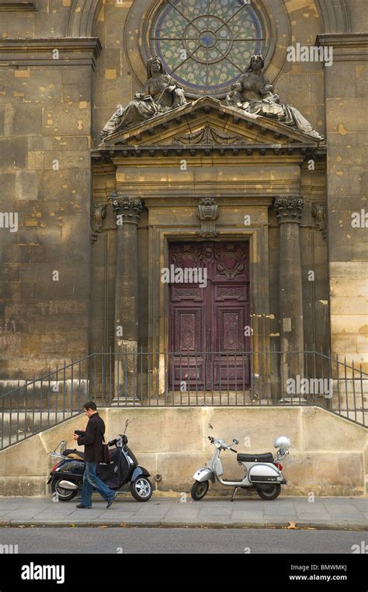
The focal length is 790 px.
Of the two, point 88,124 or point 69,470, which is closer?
point 69,470

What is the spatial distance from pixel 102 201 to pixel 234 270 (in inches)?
126

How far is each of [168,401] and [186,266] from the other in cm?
308

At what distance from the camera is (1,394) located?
15.9 m

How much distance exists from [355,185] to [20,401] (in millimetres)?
8140

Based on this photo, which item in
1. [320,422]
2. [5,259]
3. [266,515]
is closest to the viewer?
[266,515]

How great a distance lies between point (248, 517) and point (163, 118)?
8.62 metres

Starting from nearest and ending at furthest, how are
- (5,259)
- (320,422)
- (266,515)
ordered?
(266,515)
(320,422)
(5,259)

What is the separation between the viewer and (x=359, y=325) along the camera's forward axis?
15.9 m

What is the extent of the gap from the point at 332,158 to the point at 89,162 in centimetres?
509

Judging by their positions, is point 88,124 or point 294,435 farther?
point 88,124

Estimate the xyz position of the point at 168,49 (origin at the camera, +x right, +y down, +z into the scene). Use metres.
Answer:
(-0.36, -5.53, 17.75)

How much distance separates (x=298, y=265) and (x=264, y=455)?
4.70 metres

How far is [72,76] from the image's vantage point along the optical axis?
16969mm

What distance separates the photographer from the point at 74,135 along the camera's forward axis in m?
16.8

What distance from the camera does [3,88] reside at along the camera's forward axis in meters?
17.0

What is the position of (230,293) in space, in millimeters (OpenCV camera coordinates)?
(1007, -58, 16969)

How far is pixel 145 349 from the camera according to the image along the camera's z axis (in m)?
16.5

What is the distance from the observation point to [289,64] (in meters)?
17.3

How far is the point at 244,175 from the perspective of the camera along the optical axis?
1656 cm

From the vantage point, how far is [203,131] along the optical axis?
54.4 ft

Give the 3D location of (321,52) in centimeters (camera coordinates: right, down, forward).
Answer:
(295, -523, 1702)
